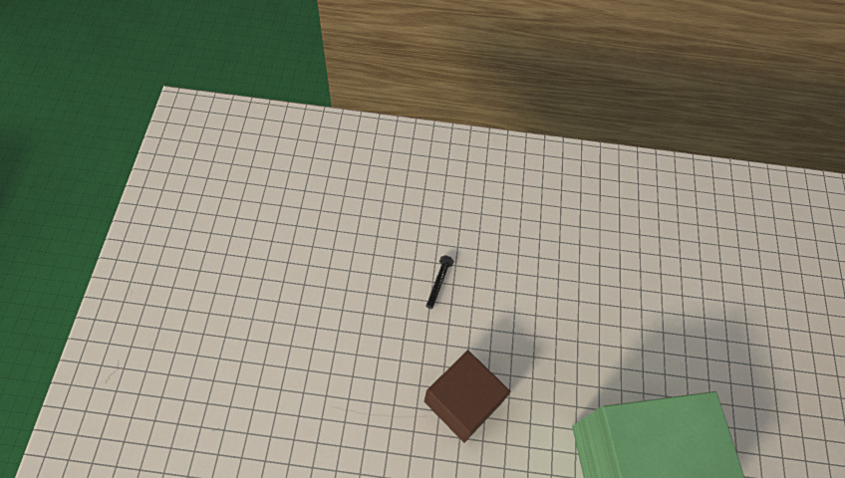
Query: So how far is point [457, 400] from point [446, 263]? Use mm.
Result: 76
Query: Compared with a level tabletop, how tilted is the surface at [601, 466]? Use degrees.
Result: 90
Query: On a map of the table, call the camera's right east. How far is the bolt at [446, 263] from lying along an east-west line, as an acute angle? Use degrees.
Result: 70
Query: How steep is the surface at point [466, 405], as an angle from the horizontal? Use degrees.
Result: 0
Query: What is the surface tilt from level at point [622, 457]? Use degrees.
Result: 1
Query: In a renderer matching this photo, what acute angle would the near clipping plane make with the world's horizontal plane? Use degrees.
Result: 26
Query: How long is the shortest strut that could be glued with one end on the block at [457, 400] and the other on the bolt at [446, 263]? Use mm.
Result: 30
